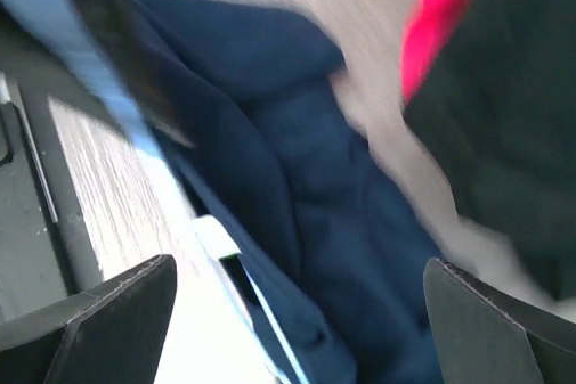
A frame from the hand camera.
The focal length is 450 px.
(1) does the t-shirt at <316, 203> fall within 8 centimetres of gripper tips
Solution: no
